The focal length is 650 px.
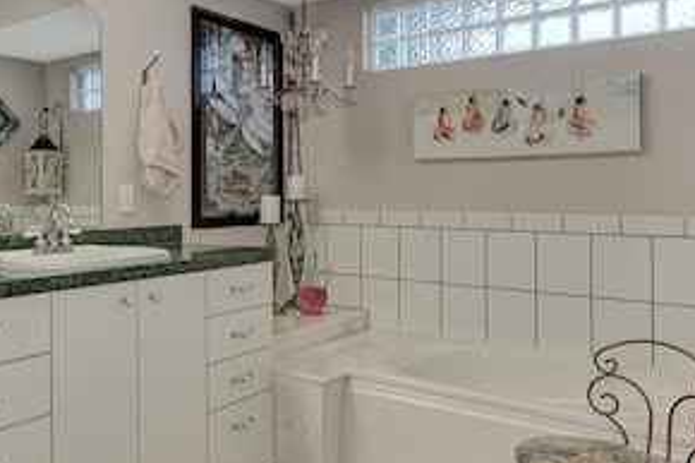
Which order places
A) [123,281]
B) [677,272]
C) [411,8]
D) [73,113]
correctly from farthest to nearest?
[411,8]
[677,272]
[73,113]
[123,281]

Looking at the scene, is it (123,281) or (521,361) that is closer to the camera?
(123,281)

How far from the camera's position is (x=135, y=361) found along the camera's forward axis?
1958 mm

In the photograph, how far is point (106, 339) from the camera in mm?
1845

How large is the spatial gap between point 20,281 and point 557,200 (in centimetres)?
221

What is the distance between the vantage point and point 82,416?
177 cm

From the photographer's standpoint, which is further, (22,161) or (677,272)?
(677,272)

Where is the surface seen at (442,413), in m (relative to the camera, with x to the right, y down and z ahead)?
(0.30, 0.63, 2.43)

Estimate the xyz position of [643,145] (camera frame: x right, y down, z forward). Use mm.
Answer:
(1112, -348, 2799)

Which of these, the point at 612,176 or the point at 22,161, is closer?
the point at 22,161

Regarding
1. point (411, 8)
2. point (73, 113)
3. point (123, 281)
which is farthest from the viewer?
point (411, 8)

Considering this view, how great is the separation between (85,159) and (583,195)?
2033mm

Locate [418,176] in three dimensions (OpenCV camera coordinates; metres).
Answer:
(0.31, -0.27, 3.26)

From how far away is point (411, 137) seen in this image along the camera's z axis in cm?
326

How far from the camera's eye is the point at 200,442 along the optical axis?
2226mm

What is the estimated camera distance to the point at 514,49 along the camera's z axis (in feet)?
9.92

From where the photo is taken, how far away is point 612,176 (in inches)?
113

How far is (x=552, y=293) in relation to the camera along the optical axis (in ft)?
9.85

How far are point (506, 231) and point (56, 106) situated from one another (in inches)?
78.4

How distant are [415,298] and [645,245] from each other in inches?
38.8

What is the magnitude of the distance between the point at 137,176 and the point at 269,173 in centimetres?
95

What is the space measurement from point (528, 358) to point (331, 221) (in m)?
1.13

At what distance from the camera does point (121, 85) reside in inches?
98.7
